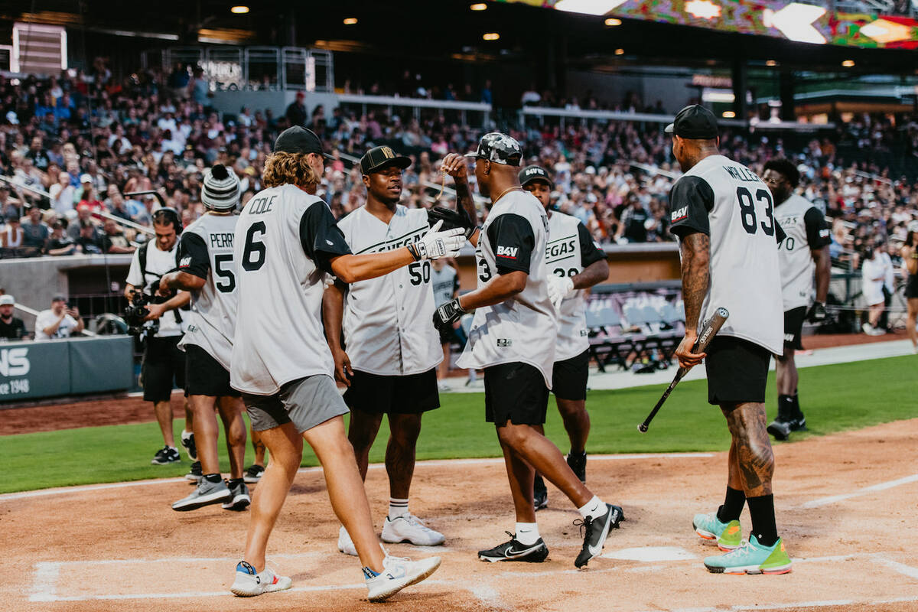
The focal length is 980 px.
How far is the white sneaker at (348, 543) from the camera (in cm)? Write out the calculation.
Opposite edges: (341, 526), (356, 556)
Physical size parallel to the image plane ≈ 19.9 cm
Size in pixels = sqrt((356 - 341)^2 + (556 - 526)^2) = 34 px
Depth = focal length * physical size / size in pixels = 980 * 19.9 / 34 = 573.6 cm
